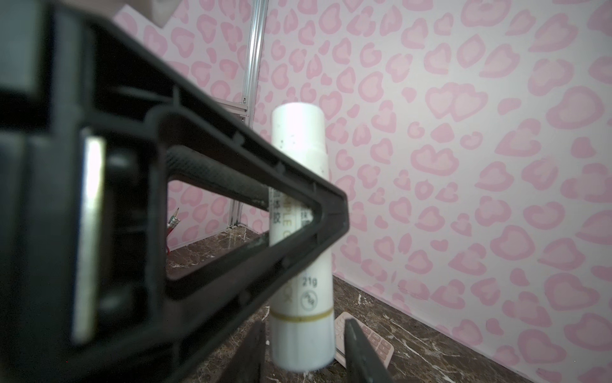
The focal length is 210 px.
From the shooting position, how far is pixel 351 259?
65.2 centimetres

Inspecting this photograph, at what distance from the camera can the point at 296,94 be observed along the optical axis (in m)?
0.689

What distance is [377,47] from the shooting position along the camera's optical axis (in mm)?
565

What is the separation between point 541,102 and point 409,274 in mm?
444

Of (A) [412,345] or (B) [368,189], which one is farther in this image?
(B) [368,189]

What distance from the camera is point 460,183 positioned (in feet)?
1.659

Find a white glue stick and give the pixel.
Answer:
(302, 300)

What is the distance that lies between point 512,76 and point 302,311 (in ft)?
2.058

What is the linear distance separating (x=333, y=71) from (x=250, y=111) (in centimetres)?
31.2

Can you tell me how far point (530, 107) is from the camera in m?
0.439

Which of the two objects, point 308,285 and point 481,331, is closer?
point 308,285

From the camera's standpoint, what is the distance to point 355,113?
0.607m

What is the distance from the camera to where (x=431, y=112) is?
52.2cm

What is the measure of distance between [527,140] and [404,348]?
47.8 cm

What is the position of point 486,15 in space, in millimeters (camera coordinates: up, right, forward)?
(348, 383, 460)

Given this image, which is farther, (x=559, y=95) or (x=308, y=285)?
(x=559, y=95)

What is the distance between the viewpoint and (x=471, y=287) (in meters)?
0.512

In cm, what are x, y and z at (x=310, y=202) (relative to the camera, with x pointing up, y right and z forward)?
(-0.3, 0.2, 7.2)
